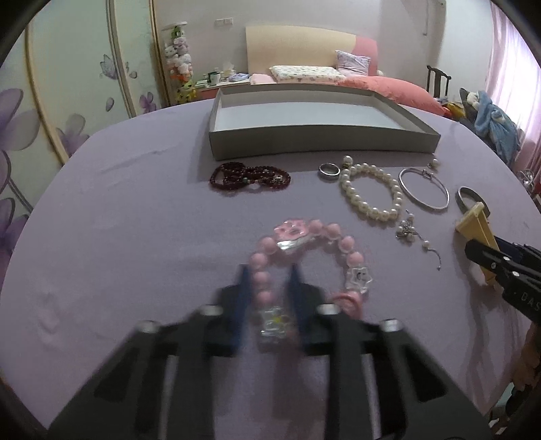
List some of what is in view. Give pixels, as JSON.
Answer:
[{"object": "dark red bead bracelet", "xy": [250, 176]}, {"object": "pink bead bracelet", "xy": [320, 233]}, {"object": "ring", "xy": [330, 169]}]

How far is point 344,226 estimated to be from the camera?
0.156 metres

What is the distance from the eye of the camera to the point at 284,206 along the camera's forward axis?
0.559ft

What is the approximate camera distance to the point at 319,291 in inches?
3.72

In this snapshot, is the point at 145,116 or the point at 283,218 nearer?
the point at 283,218

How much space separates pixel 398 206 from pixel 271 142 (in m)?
0.143

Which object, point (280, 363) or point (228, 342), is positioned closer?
point (228, 342)

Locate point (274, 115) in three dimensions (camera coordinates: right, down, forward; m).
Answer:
(0.007, -0.166, 0.298)

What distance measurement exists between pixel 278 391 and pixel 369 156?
25.0 cm

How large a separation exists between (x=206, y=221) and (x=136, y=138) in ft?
0.860

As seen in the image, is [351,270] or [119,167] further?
[119,167]

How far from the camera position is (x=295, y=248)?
137mm

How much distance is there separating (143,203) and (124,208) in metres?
0.025

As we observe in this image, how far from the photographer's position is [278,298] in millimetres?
120

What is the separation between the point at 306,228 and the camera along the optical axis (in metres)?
0.144

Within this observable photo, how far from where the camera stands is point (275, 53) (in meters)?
1.590

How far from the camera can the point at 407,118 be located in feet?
0.906

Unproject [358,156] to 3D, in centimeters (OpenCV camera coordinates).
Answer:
(10.5, -7.5, 22.1)
